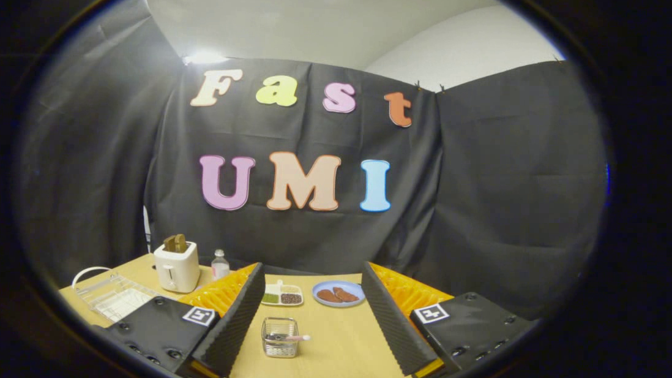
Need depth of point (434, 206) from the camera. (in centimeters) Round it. 106 cm
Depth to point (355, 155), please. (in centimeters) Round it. 102 cm
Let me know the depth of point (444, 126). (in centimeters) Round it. 112 cm
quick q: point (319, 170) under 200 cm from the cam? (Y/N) Y
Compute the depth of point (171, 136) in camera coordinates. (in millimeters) 789 mm
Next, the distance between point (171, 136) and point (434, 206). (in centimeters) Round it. 156 cm
